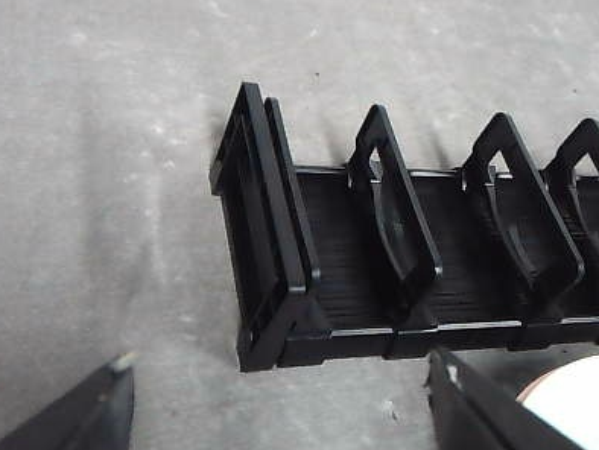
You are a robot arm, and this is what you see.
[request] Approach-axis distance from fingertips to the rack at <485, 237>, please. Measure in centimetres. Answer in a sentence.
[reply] The remaining forward travel before the fingers are even with the rack at <485, 237> is 28.1 cm.
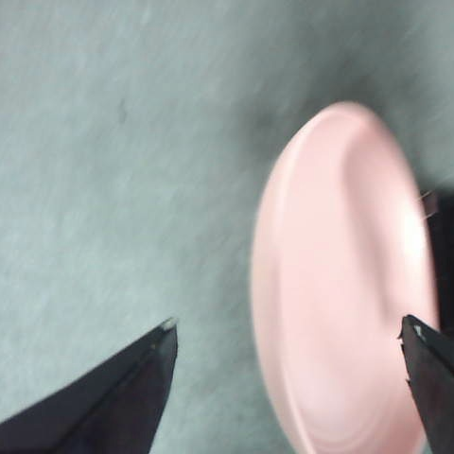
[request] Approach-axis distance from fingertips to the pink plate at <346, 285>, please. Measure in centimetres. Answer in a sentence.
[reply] The remaining forward travel before the fingers are even with the pink plate at <346, 285> is 12.9 cm.
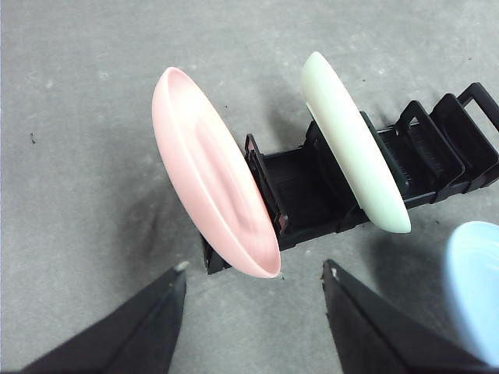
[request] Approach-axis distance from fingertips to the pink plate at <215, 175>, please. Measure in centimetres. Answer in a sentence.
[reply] The remaining forward travel before the fingers are even with the pink plate at <215, 175> is 24.4 cm.
